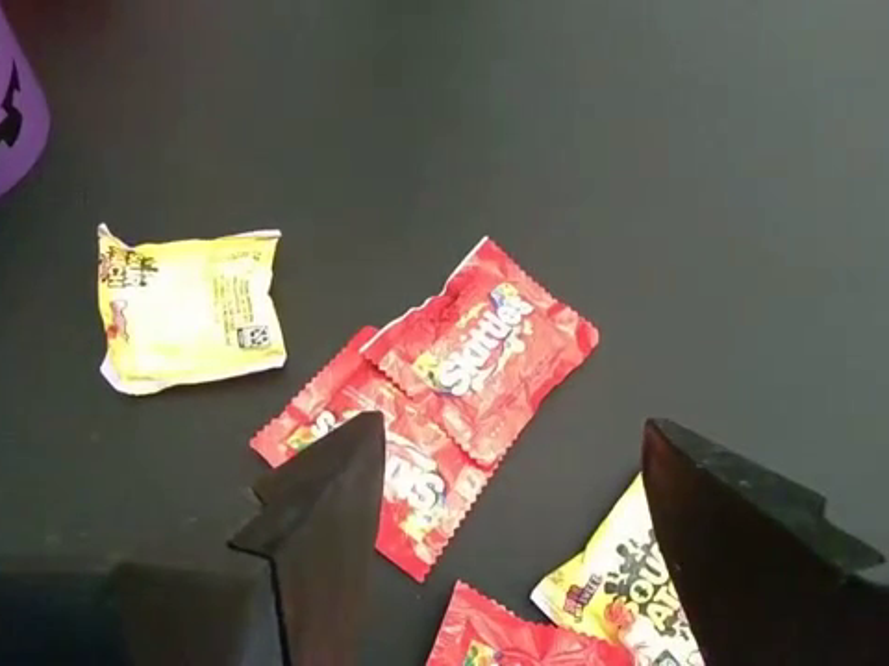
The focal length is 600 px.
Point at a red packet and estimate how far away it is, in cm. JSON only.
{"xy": [480, 350], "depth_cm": 25.5}
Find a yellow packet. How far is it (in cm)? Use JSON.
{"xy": [187, 311], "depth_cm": 24.4}
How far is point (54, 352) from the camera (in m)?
0.245
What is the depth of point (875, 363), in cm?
28.2
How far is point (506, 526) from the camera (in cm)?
23.5
